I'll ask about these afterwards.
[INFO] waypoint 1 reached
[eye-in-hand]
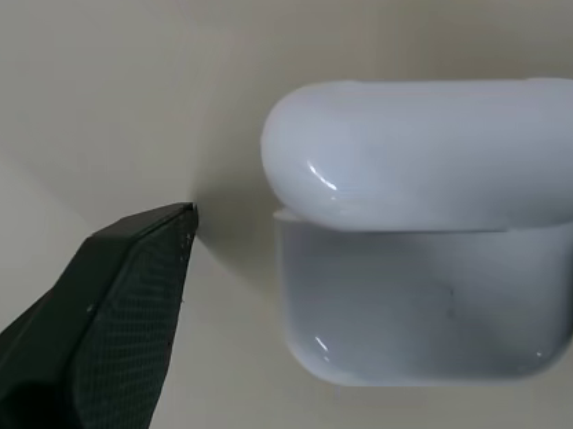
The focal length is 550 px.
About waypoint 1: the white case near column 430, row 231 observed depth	8 cm.
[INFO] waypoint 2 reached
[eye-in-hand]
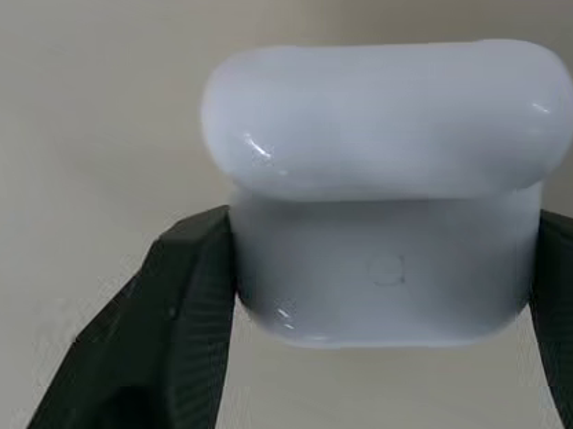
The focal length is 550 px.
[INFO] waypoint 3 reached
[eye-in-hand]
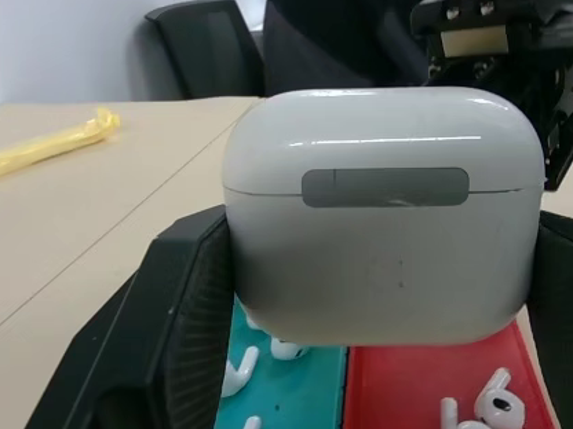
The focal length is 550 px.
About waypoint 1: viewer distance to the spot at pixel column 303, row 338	9 cm.
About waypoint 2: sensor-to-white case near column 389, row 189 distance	7 cm.
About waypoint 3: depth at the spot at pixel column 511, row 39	14 cm.
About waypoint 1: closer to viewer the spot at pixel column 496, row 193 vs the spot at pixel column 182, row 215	The spot at pixel column 496, row 193.
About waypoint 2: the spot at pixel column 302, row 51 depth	8 cm.
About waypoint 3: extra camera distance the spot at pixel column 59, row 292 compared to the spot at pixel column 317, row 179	30 cm.
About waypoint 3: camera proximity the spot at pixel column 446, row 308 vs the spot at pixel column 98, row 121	The spot at pixel column 446, row 308.
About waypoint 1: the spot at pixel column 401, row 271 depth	8 cm.
